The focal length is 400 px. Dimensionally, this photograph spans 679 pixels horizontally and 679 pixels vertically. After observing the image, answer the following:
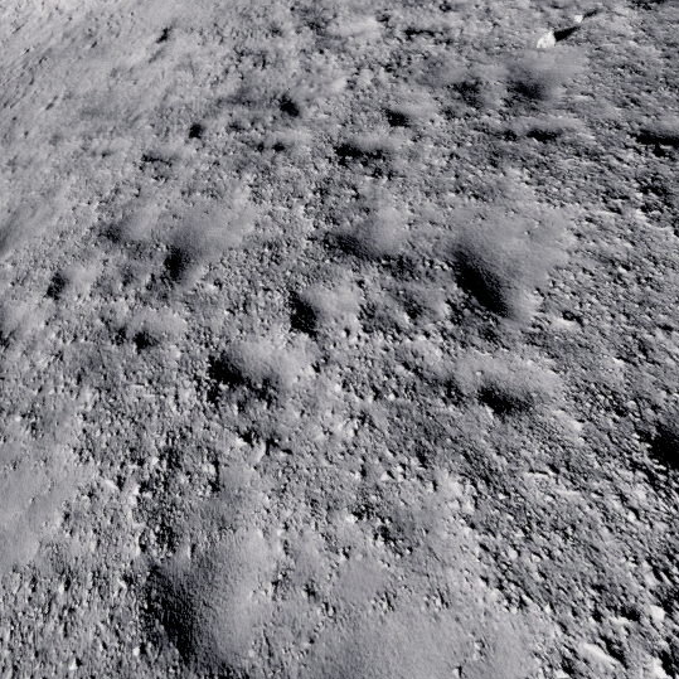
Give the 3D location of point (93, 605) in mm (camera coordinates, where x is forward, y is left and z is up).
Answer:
(3264, 1972, -2150)

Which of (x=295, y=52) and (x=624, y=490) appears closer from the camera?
(x=624, y=490)

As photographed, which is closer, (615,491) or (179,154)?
(615,491)

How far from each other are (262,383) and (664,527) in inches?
138

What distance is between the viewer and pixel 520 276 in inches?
162

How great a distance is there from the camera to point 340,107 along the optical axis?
7.42 meters

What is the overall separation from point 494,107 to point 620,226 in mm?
3090

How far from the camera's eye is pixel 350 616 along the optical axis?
107 inches

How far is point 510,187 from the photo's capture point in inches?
197

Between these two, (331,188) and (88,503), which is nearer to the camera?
(88,503)

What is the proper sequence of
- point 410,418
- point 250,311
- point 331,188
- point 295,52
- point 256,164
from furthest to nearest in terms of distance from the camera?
point 295,52 → point 256,164 → point 331,188 → point 250,311 → point 410,418

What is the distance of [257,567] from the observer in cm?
310

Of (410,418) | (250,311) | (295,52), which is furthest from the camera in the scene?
(295,52)

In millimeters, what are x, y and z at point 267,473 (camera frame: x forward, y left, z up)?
(3558, 628, -1190)

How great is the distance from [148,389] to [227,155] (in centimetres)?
476

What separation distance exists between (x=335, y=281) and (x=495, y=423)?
2.47 m

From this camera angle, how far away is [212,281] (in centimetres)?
540

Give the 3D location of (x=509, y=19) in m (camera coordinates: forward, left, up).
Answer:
(7.73, -3.22, 6.00)

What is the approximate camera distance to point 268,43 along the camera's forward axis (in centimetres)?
1011

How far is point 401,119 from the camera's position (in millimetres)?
6658

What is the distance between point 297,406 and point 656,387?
3080 millimetres

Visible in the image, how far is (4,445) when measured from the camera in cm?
459

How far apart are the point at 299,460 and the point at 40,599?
2.41m
